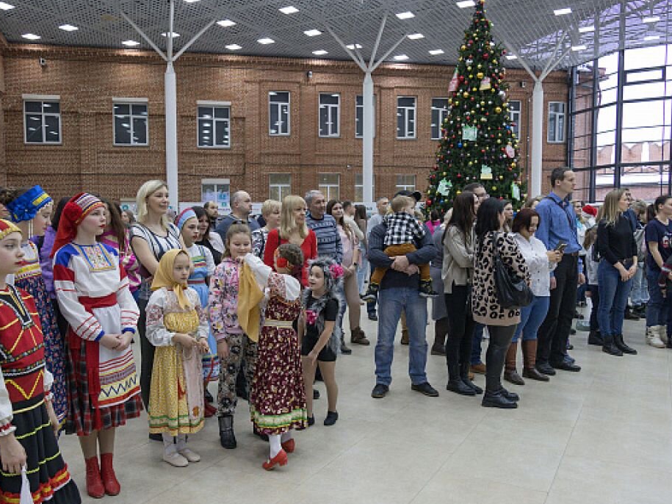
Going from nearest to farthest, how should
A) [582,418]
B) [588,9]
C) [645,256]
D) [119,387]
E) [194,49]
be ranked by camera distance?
[119,387]
[582,418]
[645,256]
[588,9]
[194,49]

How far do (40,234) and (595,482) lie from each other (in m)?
3.66

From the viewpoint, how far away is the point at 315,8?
16507 millimetres

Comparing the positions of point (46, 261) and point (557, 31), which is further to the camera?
point (557, 31)

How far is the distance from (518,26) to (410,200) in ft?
50.2

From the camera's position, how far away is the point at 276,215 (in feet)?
18.9

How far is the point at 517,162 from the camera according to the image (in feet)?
31.0

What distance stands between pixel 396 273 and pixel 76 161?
17773mm

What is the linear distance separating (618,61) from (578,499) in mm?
22346

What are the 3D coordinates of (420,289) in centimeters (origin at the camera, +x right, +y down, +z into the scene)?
(71, 32, 513)

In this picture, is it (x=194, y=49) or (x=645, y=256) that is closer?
(x=645, y=256)

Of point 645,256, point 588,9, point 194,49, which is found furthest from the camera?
point 194,49

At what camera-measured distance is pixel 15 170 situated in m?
19.3

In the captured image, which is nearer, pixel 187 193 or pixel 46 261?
pixel 46 261

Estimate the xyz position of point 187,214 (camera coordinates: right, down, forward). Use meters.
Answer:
(-1.18, -0.30, 4.69)

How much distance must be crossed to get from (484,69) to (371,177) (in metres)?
9.28

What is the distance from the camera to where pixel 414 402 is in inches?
198

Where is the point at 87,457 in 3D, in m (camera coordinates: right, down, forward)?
(-1.38, 1.14, 3.21)

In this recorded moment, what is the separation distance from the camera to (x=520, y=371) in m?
6.16

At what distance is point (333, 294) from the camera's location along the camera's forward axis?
424 cm

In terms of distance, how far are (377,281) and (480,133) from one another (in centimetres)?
463

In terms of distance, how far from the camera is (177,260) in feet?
11.9

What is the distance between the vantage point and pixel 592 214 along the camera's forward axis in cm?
1050
